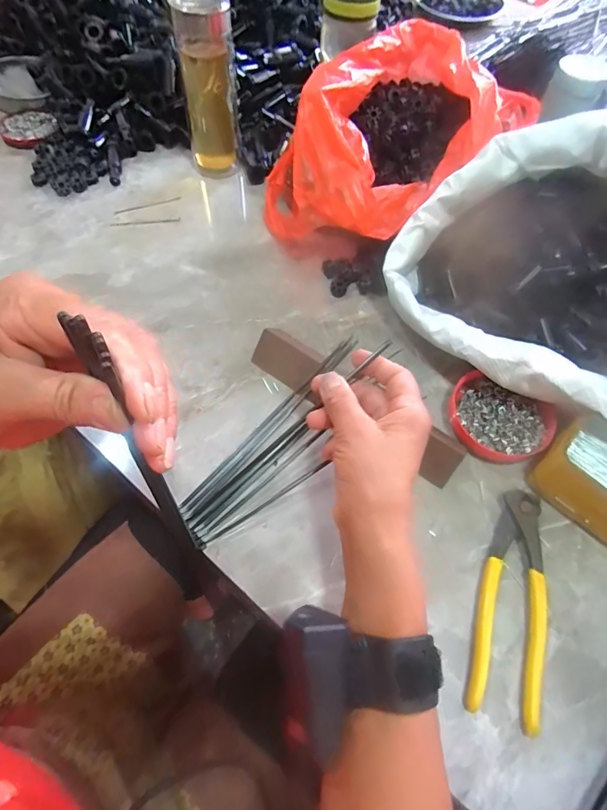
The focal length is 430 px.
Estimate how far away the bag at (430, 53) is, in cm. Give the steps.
Edges: (265, 225), (473, 58)
Physical size across the line of sight ~ 31.2 cm
Size in pixels = sqrt((473 - 265)**2 + (225 - 58)**2) = 267 px
Depth = focal length * physical size / size in pixels = 430 * 31.2 / 267 = 50.2 cm
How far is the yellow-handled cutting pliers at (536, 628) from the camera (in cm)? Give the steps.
Edges: (539, 505), (522, 730)
Physical size across the line of sight ~ 17.2 cm
Size in pixels = sqrt((539 - 522)**2 + (730 - 505)**2) = 226 px
Depth = focal length * physical size / size in pixels = 430 * 17.2 / 226 = 32.7 cm
